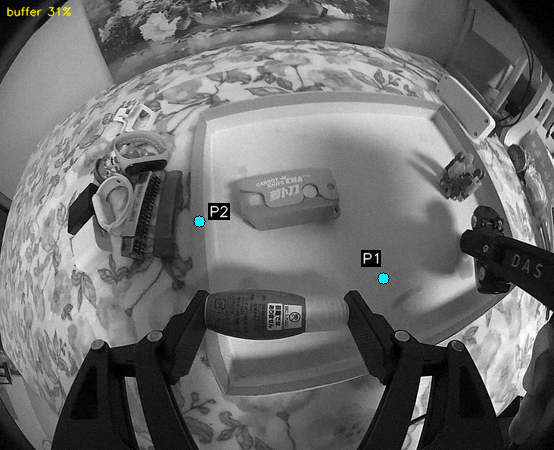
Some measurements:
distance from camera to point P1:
5.7 inches
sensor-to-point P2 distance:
5.6 inches
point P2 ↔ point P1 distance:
5.6 inches
